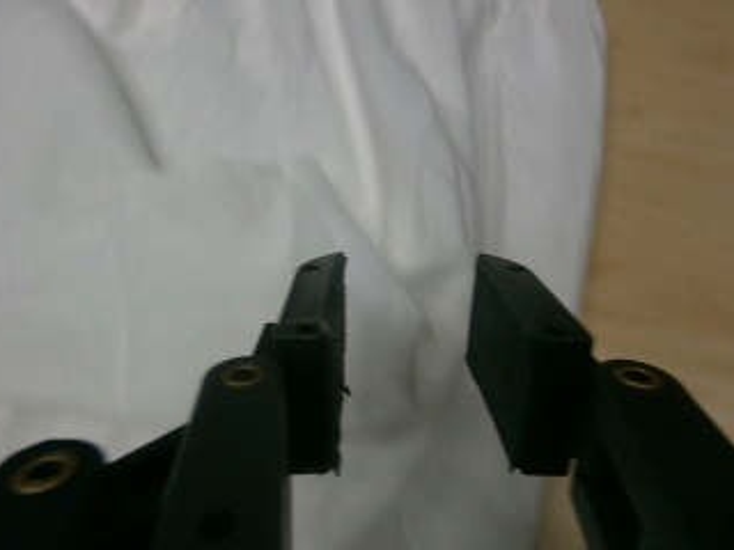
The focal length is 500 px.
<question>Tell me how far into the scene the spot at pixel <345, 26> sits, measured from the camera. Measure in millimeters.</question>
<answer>299 mm</answer>
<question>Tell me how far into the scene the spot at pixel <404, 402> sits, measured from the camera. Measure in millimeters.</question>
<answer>161 mm</answer>
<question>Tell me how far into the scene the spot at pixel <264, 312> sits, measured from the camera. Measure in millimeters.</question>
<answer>185 mm</answer>
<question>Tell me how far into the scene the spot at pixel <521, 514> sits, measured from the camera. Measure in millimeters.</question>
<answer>143 mm</answer>
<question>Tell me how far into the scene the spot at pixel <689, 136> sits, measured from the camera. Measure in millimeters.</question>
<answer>218 mm</answer>
